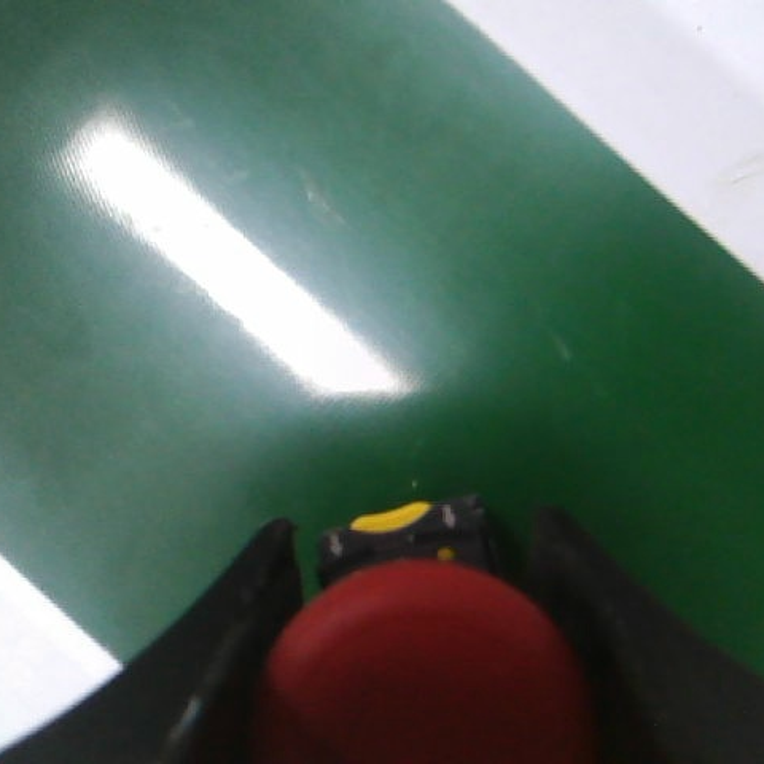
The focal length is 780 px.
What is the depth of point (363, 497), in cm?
16.5
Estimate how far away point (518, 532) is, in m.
0.165
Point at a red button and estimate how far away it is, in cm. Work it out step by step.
Location: (428, 669)
Endpoints: (268, 662), (575, 662)
Apparent size = 575 - 268 = 307 px
Real size ≈ 3.5 cm
Distance from the camera = focal length · real size / apparent size = 780 · 3.5 / 307 = 8.9 cm
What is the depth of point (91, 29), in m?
0.169
